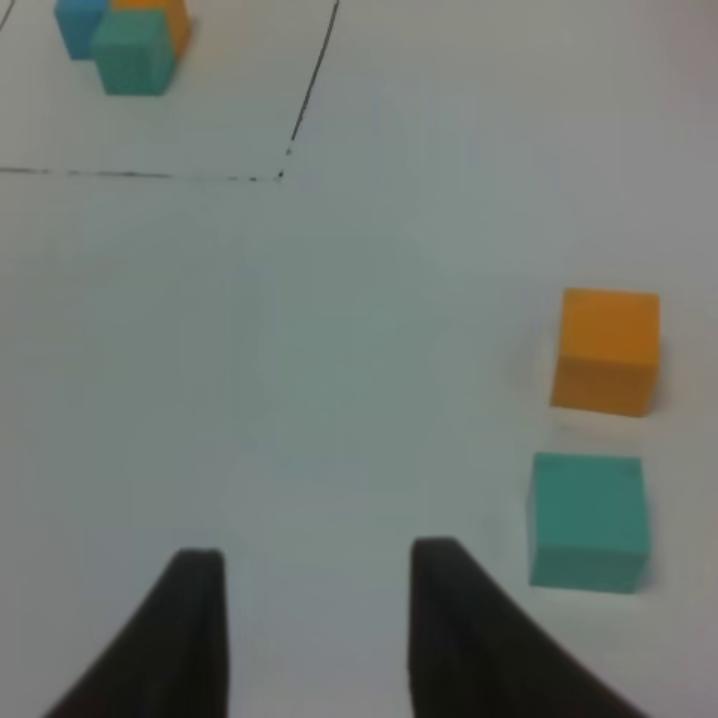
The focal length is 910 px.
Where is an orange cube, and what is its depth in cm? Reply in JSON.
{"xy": [606, 349], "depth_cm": 38.9}
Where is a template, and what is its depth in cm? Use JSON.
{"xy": [313, 91], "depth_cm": 58.6}
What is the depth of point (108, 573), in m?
0.388
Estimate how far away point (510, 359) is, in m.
0.436
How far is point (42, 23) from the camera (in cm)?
67.3
